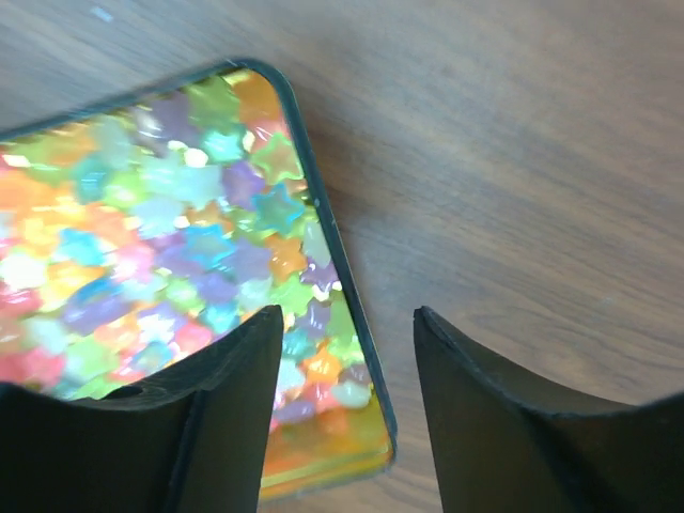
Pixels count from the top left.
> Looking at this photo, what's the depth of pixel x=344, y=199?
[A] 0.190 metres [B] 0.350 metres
A
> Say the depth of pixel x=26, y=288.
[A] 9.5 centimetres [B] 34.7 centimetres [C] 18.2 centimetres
C
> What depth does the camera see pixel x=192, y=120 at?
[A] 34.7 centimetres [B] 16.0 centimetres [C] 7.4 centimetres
B
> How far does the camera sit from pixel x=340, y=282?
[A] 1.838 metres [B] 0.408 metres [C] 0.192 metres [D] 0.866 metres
C
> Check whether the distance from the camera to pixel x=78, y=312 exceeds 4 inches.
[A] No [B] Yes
B
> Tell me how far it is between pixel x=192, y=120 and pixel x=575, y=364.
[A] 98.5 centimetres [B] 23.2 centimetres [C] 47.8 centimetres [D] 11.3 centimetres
B
